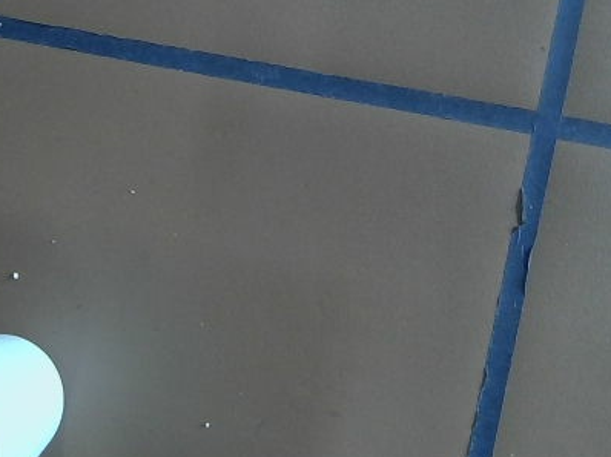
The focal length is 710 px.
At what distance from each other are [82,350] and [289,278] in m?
0.098

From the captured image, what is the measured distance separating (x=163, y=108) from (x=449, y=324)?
6.11 inches

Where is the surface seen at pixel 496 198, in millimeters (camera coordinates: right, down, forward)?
(81, -13, 303)

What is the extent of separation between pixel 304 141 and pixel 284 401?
0.113 meters

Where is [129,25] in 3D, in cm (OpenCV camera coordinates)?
(-7.8, -9.1, 31.0)

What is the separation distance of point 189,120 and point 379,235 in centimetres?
9.7

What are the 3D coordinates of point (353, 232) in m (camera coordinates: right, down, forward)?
(0.021, 0.002, 0.307)

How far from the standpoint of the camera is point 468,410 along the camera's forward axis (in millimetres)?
306

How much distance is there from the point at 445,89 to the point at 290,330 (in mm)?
123

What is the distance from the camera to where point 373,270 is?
307mm

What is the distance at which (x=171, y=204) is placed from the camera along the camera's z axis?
31.1 cm

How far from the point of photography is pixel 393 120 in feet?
1.000

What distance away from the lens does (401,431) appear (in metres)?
0.308

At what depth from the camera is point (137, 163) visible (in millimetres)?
312

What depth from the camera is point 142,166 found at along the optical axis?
0.311 metres

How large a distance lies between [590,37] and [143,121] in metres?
0.194

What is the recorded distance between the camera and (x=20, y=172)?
315 mm

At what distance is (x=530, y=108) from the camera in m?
0.301

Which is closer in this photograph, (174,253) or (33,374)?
(33,374)

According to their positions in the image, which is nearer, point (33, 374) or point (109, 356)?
point (33, 374)
